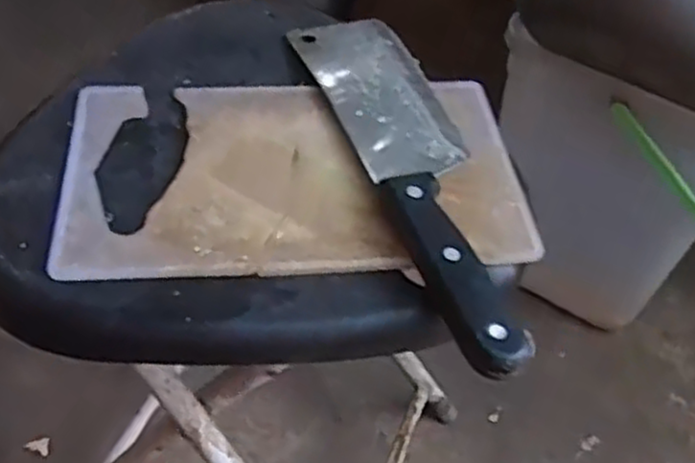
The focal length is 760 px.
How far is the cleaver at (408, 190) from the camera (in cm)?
41.4
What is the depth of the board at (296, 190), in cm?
41.0
